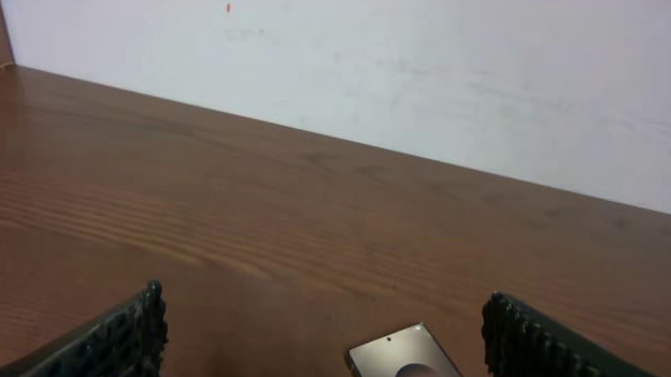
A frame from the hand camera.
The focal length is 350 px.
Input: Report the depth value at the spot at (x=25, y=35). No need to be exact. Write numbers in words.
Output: Fifty-five centimetres.
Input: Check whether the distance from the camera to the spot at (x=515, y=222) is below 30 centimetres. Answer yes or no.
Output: No.
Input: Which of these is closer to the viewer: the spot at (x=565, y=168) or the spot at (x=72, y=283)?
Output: The spot at (x=72, y=283).
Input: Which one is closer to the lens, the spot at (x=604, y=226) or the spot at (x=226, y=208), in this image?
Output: The spot at (x=226, y=208).
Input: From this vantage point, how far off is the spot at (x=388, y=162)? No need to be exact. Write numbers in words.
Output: Fifty-eight centimetres.
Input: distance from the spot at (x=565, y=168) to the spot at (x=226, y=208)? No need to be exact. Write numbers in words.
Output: Sixty centimetres.
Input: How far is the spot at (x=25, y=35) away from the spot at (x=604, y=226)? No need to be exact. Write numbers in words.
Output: Ninety-eight centimetres.
